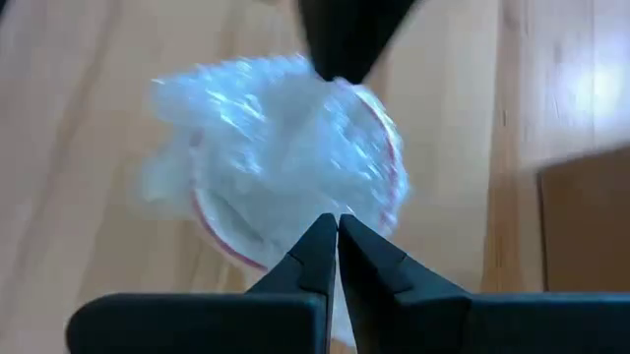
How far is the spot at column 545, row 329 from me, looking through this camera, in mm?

The spot at column 545, row 329 lies at roughly 35 millimeters from the camera.

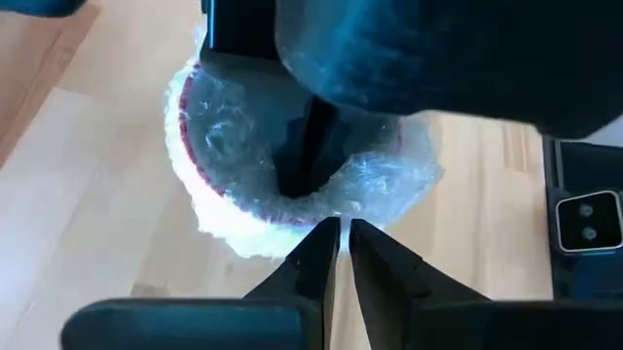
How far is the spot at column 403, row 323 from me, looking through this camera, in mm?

The spot at column 403, row 323 lies at roughly 60 millimeters from the camera.

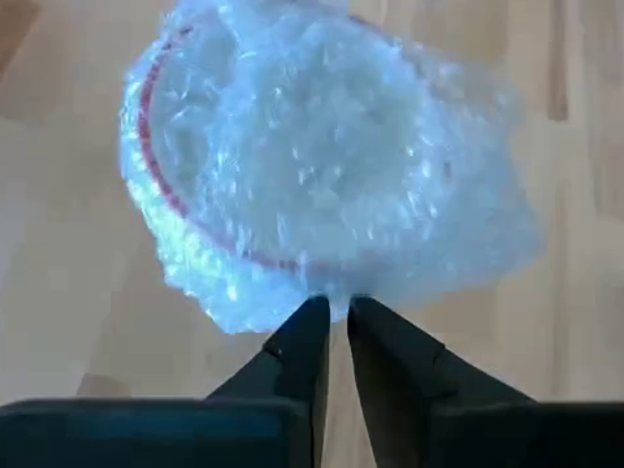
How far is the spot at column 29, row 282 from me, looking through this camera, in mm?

The spot at column 29, row 282 lies at roughly 177 millimeters from the camera.

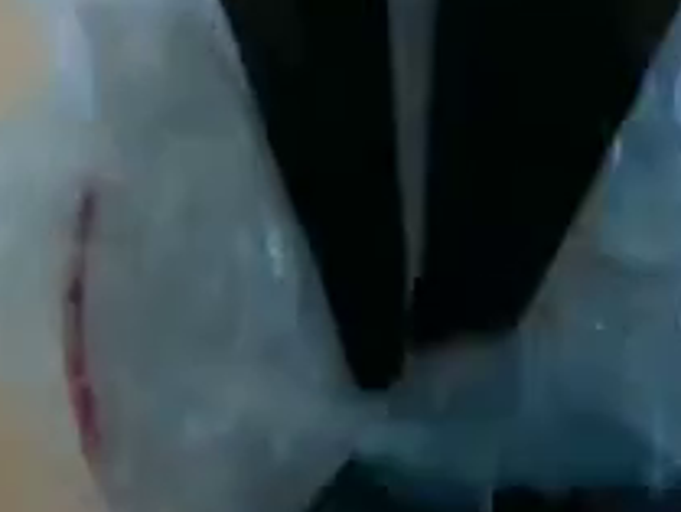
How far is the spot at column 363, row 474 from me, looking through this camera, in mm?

The spot at column 363, row 474 lies at roughly 79 millimeters from the camera.

